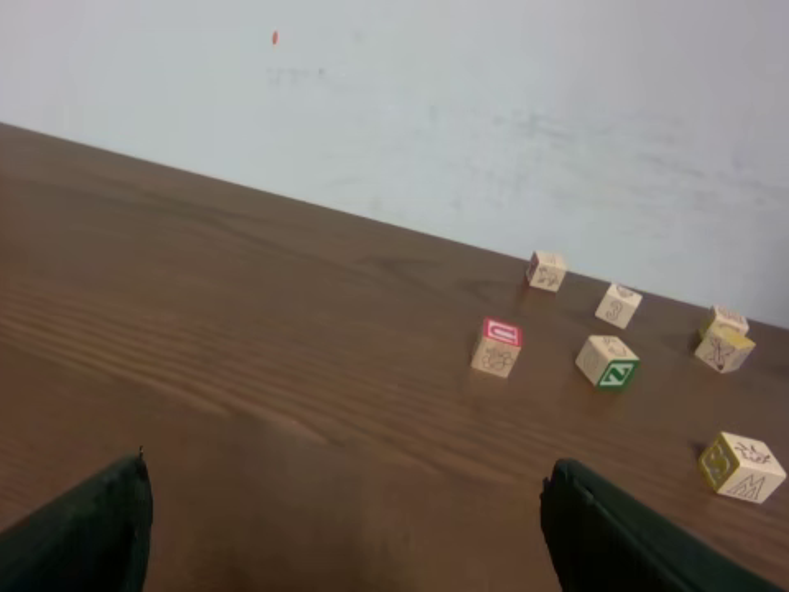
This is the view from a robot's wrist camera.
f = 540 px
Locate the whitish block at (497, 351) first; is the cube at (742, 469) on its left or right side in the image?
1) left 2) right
2
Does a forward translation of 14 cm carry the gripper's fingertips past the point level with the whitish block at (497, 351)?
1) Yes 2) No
2
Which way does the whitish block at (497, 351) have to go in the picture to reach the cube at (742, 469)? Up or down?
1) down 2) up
1
